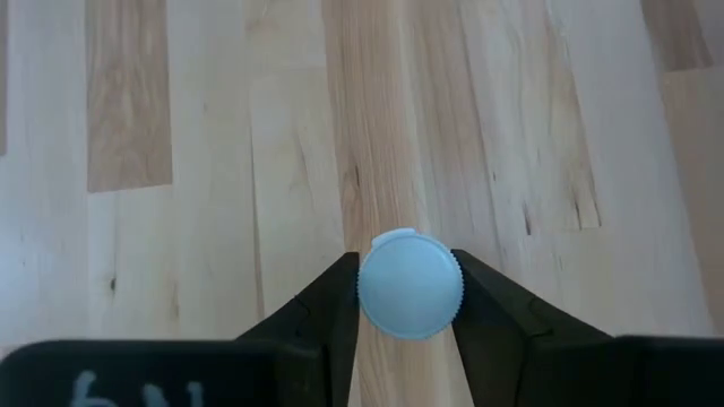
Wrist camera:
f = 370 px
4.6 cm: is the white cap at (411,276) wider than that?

nope

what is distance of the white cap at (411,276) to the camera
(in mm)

90 mm

